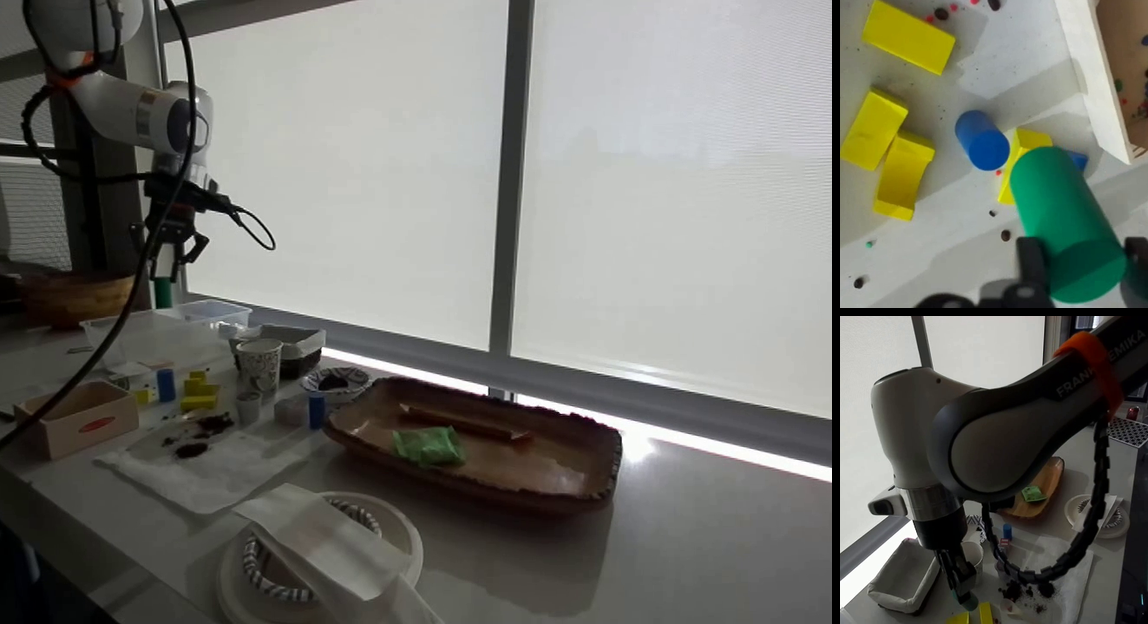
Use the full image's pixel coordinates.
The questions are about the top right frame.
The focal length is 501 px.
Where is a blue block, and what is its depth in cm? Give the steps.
Pixel: (983, 141)
Edge pixels: (965, 153), (997, 128)
Span in the image = sqrt((997 - 965)**2 + (153 - 128)**2) = 41 px
True span ~ 2.7 cm
Depth = focal length * true span / span in the image = 501 * 2.7 / 41 = 33.0 cm
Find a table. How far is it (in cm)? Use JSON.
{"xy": [951, 241], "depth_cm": 42.9}
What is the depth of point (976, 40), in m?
0.37
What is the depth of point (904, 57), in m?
0.35
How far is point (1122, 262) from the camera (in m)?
0.16
